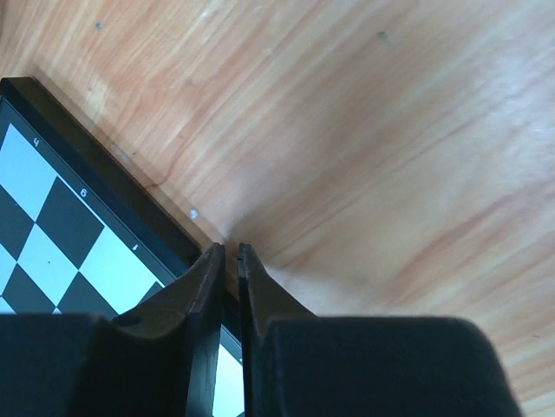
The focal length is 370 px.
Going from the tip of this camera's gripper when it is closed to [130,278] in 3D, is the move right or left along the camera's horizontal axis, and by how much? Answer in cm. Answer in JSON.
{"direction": "left", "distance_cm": 4.5}

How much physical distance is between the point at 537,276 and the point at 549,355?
2.7 centimetres

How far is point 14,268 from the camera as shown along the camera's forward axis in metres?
0.190

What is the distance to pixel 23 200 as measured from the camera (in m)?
0.170

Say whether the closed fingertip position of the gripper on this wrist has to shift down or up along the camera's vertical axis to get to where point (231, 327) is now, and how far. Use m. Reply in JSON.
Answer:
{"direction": "down", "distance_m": 0.028}

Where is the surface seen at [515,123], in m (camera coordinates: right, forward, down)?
(0.066, 0.109, -0.024)

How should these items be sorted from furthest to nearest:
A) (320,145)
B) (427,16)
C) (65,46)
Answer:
(65,46) → (320,145) → (427,16)

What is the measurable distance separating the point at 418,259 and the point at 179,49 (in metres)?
0.112

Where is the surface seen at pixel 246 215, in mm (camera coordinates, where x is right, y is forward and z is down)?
(-12, 146, 2)

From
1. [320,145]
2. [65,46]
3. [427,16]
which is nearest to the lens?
[427,16]

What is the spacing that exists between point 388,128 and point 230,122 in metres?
0.055

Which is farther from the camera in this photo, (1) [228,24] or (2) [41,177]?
(2) [41,177]

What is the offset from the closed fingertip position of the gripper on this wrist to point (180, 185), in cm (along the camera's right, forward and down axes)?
(-2.2, 0.4, -2.8)

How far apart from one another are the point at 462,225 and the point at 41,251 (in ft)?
0.608

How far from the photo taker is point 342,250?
0.449ft

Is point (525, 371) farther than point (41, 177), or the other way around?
point (41, 177)

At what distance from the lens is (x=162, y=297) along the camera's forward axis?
3.53 inches

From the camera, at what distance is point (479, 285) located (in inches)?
4.90

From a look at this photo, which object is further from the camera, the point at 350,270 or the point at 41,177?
the point at 41,177

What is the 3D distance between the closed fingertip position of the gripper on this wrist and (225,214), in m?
0.017

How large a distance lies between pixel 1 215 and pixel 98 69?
96 mm

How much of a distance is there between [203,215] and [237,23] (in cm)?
7.3

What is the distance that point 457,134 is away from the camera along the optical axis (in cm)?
11.4

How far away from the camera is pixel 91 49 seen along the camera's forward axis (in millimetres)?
148

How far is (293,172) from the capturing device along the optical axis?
0.134 meters

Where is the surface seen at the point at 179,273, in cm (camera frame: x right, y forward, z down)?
(-3.9, 14.5, 2.5)

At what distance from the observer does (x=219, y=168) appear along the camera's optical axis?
0.144 m
